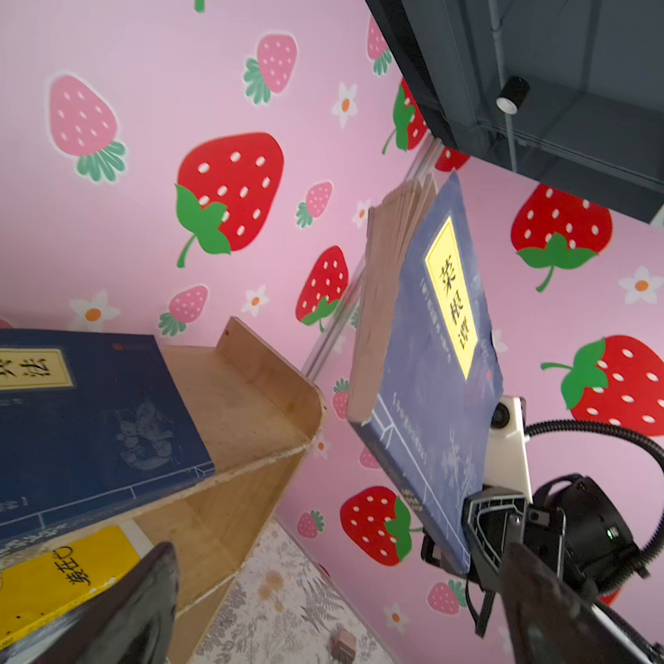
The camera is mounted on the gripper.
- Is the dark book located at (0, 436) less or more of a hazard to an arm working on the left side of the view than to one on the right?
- more
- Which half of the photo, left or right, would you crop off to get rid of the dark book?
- left
